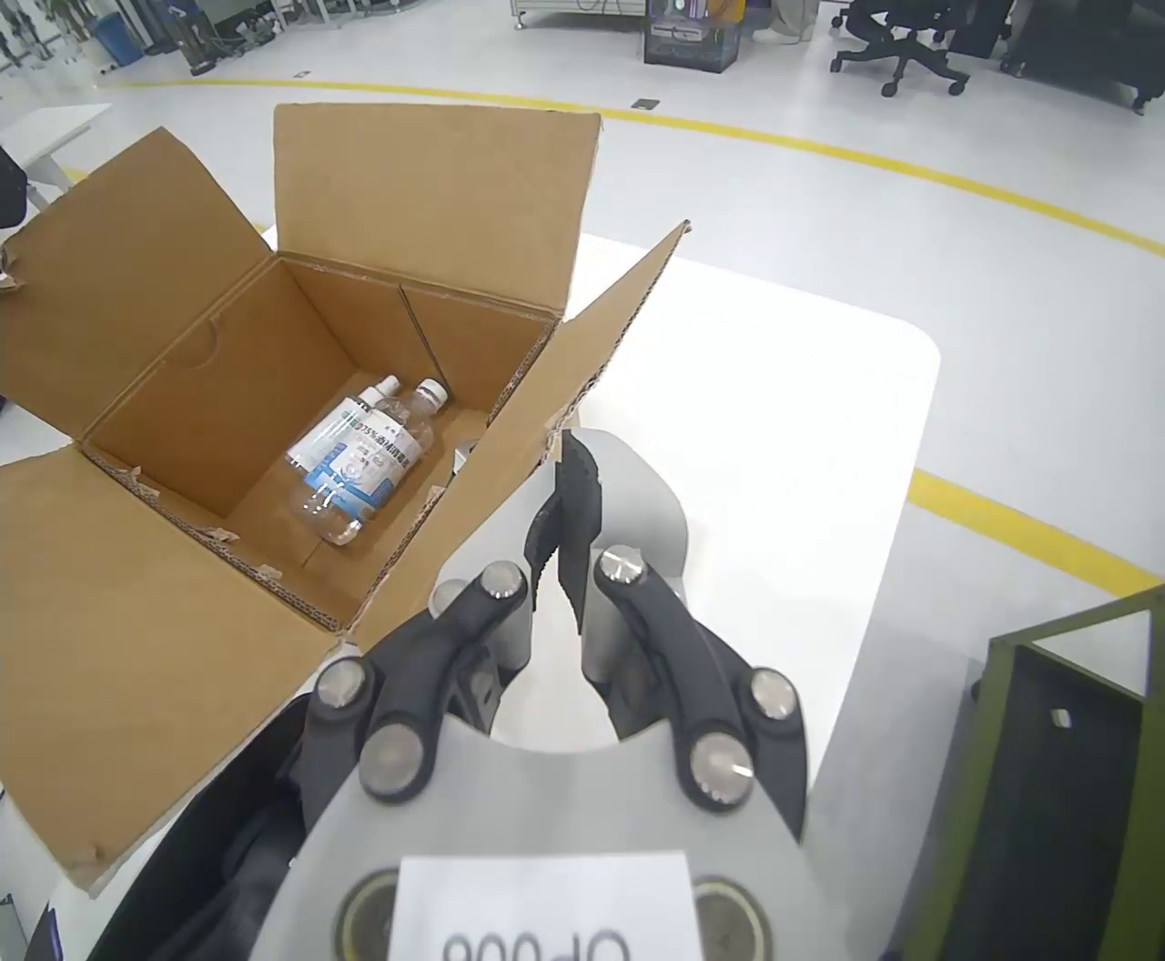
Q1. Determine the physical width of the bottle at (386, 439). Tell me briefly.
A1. My estimate is 62 mm.

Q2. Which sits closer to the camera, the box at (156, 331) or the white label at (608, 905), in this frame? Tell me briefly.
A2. Should be the white label.

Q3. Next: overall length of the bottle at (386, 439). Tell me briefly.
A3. Looks like 173 mm.

